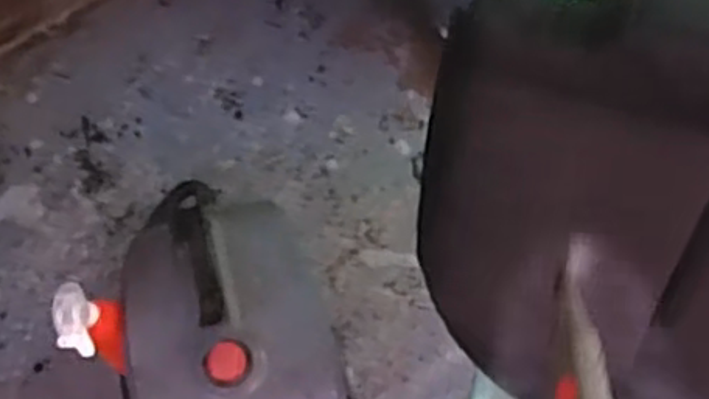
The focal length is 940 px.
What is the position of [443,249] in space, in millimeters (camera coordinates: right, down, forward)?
(83, 47, 865)

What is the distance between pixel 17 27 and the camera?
1.744 metres

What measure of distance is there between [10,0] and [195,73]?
1.155 feet

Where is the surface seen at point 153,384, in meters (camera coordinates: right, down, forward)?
(-0.269, 0.249, 1.258)

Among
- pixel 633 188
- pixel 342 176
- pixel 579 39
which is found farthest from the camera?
pixel 342 176

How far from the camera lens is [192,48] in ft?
5.614

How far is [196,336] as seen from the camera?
1246mm

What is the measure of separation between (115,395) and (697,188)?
1.074 meters

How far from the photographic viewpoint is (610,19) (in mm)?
640

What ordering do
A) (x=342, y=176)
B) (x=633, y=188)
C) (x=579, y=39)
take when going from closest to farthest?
(x=579, y=39) < (x=633, y=188) < (x=342, y=176)

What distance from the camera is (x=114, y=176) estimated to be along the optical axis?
5.359 ft

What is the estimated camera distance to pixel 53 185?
1.642 m

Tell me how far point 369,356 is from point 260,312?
10.84 inches

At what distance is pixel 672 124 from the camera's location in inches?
26.24

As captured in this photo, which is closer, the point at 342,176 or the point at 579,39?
the point at 579,39

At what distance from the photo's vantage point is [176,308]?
48.97 inches

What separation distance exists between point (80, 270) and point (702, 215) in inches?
44.26

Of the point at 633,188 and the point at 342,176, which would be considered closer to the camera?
the point at 633,188

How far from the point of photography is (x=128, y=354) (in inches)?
52.03

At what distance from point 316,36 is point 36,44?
505 millimetres

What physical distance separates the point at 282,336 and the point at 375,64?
0.588 meters

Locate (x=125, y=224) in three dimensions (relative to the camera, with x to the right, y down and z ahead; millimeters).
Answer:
(-382, 44, 1594)
